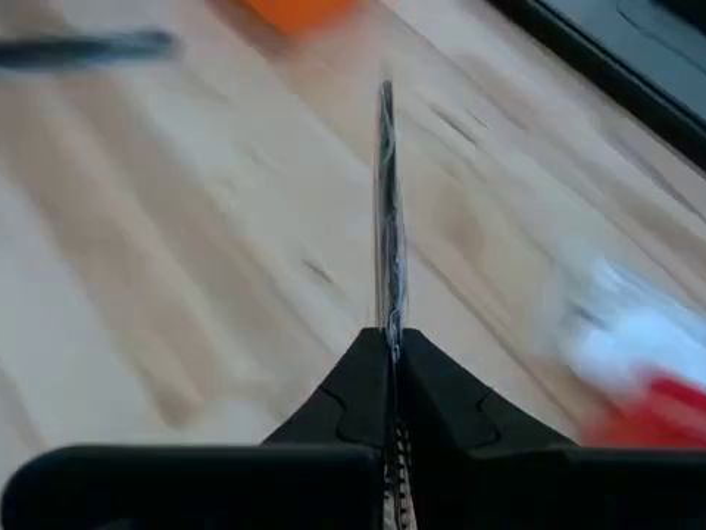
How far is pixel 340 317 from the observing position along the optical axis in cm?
24.8

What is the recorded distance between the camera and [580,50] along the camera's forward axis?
39.7cm

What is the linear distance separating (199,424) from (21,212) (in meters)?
0.15

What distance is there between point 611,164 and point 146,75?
329 mm

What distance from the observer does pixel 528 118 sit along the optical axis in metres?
0.36

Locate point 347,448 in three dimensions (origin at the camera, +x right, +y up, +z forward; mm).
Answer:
(0, -14, 36)

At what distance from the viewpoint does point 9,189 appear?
248 mm

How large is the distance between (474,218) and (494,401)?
0.24 m

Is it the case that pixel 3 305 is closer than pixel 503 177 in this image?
Yes

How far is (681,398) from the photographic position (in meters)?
0.21

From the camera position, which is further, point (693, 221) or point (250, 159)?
point (693, 221)

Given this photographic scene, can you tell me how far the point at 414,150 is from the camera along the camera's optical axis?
0.32 meters

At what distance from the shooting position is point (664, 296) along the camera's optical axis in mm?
279

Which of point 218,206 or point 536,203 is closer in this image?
point 218,206

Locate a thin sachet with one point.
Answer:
(387, 206)

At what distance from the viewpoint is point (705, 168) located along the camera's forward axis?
367 mm

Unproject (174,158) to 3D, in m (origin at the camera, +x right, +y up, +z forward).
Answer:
(-0.105, 0.062, 0.278)

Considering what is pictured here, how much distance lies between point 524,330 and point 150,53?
29.6 centimetres
